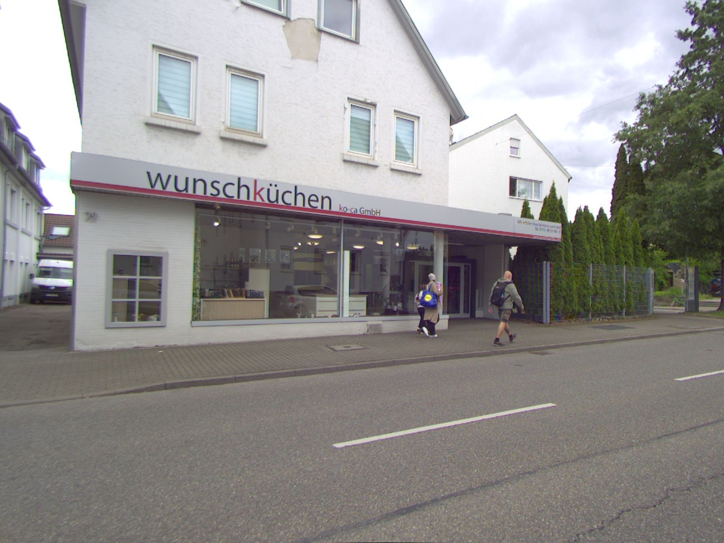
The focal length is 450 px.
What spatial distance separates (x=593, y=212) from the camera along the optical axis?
58.2 ft

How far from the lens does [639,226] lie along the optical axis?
70.3ft

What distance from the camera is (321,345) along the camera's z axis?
9.78 metres

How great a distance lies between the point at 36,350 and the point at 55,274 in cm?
2102

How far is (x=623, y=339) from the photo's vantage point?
11891 millimetres

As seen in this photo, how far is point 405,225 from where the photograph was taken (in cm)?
1256

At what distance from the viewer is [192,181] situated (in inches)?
367

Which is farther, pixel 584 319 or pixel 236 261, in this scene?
pixel 584 319

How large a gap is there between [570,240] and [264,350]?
12.7 meters

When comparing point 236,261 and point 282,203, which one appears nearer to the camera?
point 282,203

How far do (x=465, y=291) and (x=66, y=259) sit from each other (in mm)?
13427

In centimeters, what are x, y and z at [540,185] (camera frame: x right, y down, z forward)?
(1332, -618, 3244)

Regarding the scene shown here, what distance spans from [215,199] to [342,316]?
4114mm

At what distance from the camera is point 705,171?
1854 cm

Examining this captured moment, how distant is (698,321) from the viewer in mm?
15862

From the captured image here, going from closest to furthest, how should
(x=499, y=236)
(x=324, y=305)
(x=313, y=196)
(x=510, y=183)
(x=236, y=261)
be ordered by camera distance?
(x=313, y=196)
(x=324, y=305)
(x=236, y=261)
(x=499, y=236)
(x=510, y=183)

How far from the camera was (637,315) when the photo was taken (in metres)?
18.1

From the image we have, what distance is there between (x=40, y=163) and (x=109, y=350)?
29651 millimetres

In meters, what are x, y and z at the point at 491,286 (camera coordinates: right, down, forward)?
(3.13, 0.35, 10.61)

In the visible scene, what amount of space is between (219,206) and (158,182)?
2.36 meters

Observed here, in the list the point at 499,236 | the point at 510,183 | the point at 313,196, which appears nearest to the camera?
the point at 313,196

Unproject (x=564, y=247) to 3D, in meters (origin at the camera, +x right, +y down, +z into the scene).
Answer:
(7.48, -0.86, 15.99)

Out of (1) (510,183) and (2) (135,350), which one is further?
(1) (510,183)
